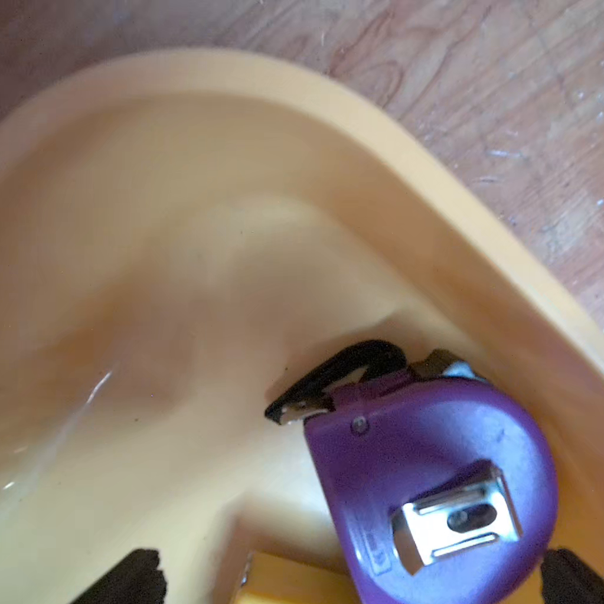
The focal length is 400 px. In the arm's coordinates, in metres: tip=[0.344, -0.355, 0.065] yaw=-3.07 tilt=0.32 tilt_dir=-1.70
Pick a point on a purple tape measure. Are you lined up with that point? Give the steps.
Purple tape measure: pixel (431, 459)
Where the gripper would land: (340, 535)
Gap right in the image ≈ 0.026 m
Gap up in the image ≈ 0.020 m
Image right, in the arm's axes = (cos(yaw), sin(yaw)) = (cos(-3.07), sin(-3.07)) = (-0.997, -0.072)
Image up, in the arm's axes = (-sin(yaw), cos(yaw)) = (0.072, -0.997)
Move = gap right × image right + gap up × image up = 0.026 × (-0.997, -0.072) + 0.020 × (0.072, -0.997) = (-0.024, -0.022) m
Target = tip + move = (0.344, -0.355) + (-0.024, -0.022) = (0.320, -0.377) m
Length of the move = √((-0.024)² + (-0.022)²) = 0.033 m
Lined up (within 0.02 m)? 0.033 ≥ 0.02, so no
